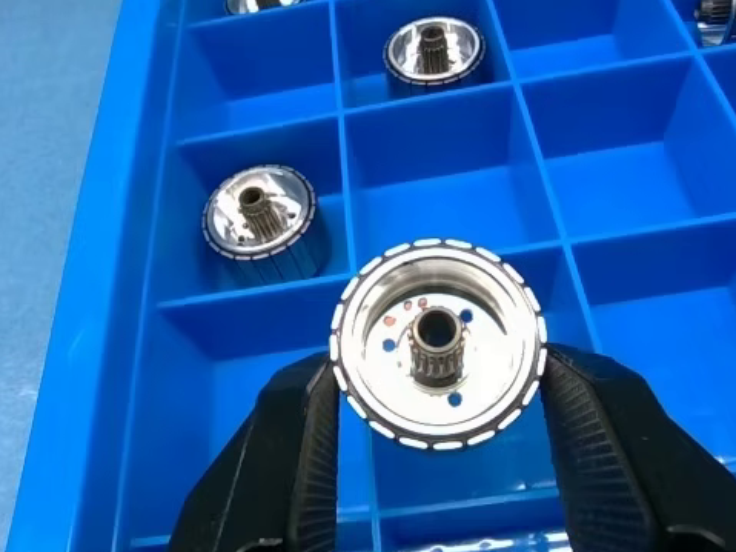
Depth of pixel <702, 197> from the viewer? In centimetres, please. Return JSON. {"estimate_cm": 17.4}
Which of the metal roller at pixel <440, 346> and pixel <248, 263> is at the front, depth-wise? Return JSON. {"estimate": "metal roller at pixel <440, 346>"}
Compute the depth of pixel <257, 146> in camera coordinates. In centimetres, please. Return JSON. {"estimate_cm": 18.4}
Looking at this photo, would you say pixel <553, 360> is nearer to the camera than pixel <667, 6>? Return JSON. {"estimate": true}
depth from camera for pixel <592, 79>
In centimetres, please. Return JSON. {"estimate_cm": 17.7}
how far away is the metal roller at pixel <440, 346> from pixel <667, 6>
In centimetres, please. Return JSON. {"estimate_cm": 14.6}
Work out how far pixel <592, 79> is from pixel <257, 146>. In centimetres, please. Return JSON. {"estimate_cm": 10.1}
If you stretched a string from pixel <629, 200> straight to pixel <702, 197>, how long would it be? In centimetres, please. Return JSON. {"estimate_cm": 2.1}
